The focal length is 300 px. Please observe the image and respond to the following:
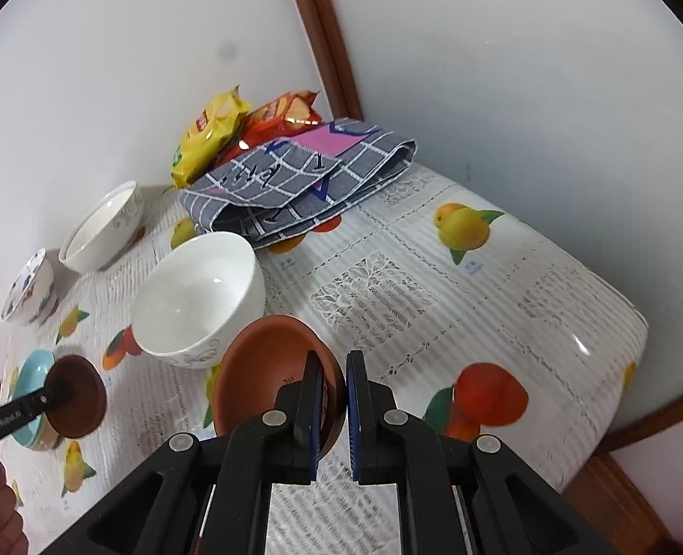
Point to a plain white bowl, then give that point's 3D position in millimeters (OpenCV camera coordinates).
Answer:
[202,292], at (-132, 14, 264)

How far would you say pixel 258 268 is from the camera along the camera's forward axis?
0.706 feet

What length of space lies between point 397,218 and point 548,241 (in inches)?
6.12

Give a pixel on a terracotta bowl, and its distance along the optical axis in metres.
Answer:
[265, 370], 0.129 metres

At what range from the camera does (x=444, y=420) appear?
0.562 ft

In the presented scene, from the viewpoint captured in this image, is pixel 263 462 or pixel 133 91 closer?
pixel 263 462

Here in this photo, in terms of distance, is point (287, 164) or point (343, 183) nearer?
point (343, 183)

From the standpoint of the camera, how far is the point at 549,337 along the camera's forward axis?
183 mm

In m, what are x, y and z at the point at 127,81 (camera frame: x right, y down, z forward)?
(-0.390, -0.366, 0.359)

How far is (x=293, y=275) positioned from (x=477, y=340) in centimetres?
17.1

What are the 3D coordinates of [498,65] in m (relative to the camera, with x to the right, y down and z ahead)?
(0.200, -0.268, 0.270)

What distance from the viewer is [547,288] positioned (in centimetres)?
20.8

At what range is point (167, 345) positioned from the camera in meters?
0.212

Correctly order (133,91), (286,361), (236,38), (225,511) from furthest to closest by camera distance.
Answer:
(236,38) > (133,91) > (286,361) > (225,511)

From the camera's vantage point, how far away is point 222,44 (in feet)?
1.364

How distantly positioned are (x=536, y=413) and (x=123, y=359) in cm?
38.6

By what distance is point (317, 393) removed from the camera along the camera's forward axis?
87 millimetres

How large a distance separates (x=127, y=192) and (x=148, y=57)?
10.49 inches

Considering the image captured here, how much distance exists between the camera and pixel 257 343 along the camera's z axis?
12.6cm
